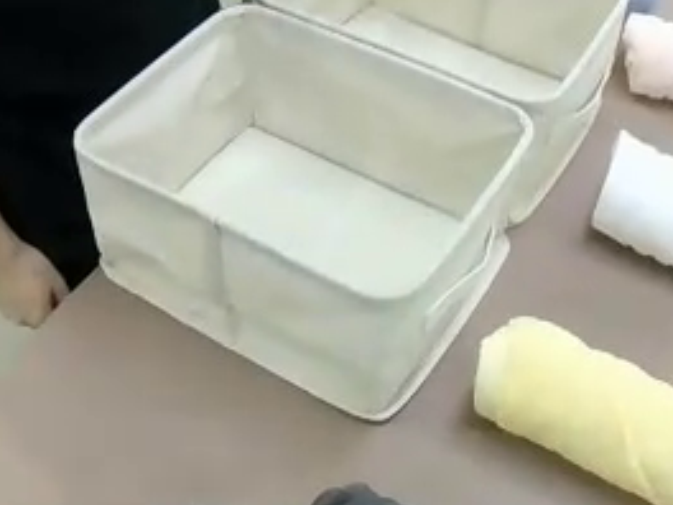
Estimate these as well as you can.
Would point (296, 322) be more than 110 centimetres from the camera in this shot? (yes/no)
no
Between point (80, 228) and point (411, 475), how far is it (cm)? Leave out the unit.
47.1
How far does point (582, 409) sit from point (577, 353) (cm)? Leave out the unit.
4.1
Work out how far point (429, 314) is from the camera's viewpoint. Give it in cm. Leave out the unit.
62.1
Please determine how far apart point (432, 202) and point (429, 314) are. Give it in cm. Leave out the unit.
19.1
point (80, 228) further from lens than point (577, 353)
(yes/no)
yes
